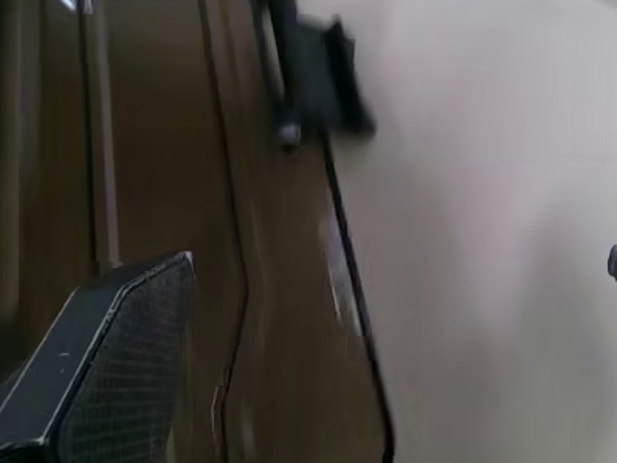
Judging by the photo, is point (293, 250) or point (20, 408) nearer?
point (20, 408)

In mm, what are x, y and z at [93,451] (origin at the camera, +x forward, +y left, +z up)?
(64, 23, -23)

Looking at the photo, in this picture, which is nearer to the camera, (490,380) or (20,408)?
(20,408)

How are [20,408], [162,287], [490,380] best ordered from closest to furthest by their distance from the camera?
[20,408], [162,287], [490,380]

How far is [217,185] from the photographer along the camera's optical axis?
0.141 meters

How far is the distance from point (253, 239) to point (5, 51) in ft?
0.307

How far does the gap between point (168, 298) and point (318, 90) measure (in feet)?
0.273

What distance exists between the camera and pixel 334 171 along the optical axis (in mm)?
148

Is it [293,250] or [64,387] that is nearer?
[64,387]

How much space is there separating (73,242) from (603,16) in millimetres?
154

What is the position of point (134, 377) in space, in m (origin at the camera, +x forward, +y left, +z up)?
(0.075, 0.021, -0.018)

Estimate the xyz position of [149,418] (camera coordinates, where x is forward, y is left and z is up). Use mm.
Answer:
(81, 21, -25)

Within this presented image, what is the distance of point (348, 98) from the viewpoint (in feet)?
0.512

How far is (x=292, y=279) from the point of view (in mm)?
134

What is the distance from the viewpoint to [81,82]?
16.4cm

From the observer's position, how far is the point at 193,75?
15.9 centimetres

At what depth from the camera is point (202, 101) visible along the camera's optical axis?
6.09 inches

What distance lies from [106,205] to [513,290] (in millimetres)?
96

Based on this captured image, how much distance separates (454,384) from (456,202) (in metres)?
0.046

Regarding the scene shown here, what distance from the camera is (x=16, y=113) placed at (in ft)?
0.528

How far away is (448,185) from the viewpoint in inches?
5.85

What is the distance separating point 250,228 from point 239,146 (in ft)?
0.073

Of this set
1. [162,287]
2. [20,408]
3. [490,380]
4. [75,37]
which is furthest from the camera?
[75,37]
